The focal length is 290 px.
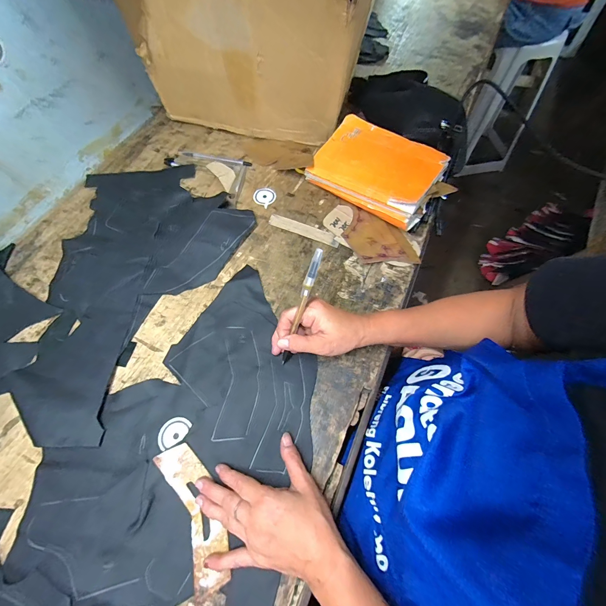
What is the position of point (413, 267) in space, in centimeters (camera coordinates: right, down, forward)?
(17.1, -5.4, 44.4)

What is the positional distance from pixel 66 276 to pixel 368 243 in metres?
0.471

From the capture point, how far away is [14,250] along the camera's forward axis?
1.532 feet

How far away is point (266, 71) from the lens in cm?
45.5

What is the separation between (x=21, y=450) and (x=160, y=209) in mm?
378

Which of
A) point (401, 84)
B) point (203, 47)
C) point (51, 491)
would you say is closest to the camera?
point (51, 491)

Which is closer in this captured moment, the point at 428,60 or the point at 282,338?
the point at 282,338

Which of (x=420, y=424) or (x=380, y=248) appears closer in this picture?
(x=420, y=424)

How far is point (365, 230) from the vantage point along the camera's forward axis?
1.545ft

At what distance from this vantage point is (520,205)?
1.482m

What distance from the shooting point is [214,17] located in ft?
1.329

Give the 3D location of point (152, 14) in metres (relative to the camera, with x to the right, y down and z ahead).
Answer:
(-0.223, -0.427, 0.423)

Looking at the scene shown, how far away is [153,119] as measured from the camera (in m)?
0.612

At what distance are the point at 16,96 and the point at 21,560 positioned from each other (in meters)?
0.595

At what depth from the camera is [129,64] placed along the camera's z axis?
1.777 ft

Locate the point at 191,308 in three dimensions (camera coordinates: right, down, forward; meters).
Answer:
(-0.162, 0.008, 0.417)

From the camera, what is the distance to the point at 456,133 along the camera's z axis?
0.469 m

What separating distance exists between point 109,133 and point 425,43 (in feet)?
2.577

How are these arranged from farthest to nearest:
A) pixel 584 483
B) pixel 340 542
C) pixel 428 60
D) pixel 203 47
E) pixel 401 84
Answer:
pixel 428 60, pixel 401 84, pixel 203 47, pixel 340 542, pixel 584 483

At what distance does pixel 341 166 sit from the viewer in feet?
1.567

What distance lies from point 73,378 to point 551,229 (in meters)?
1.629

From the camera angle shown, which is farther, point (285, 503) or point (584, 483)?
point (285, 503)

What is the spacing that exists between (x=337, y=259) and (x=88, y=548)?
1.485 feet
